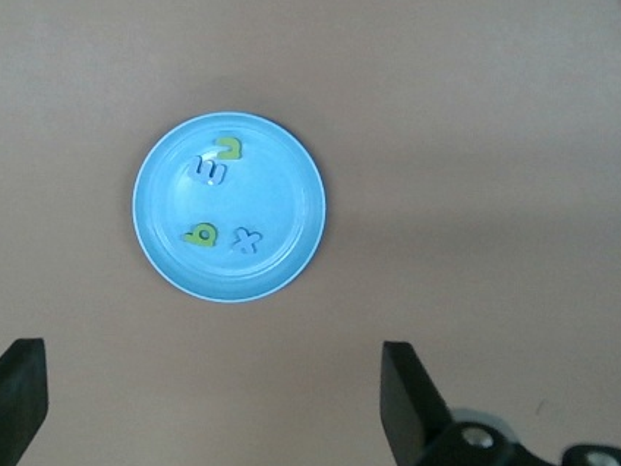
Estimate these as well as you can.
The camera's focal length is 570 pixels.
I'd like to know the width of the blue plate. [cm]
Roughly 19.9 cm

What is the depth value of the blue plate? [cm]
Roughly 61.0 cm

